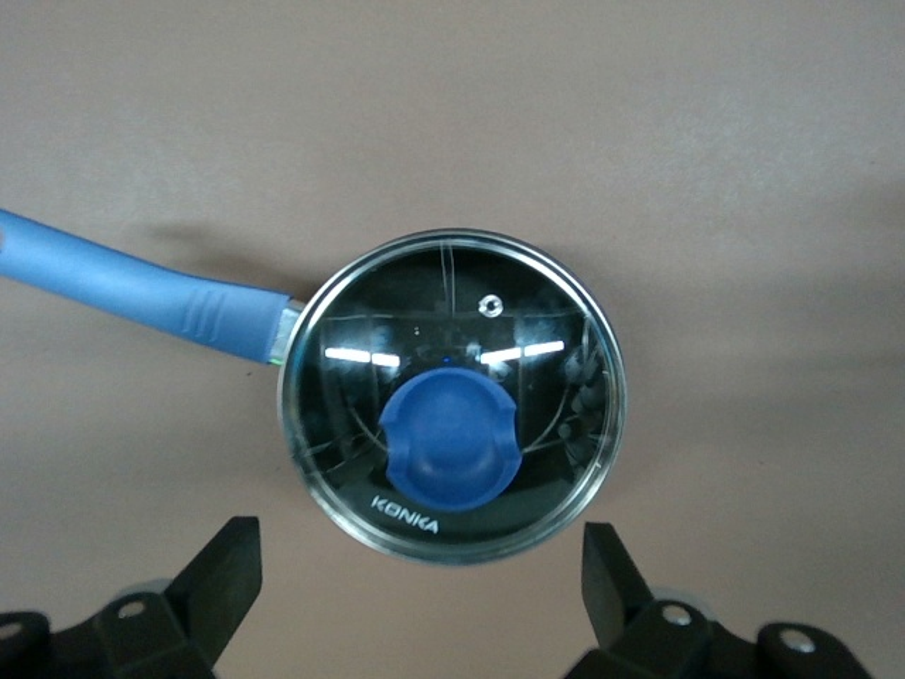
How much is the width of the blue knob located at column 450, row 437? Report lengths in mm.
The width across the blue knob located at column 450, row 437 works out to 55 mm.
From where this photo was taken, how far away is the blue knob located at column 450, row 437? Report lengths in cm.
The range from the camera to the blue knob located at column 450, row 437 is 23.3 cm.
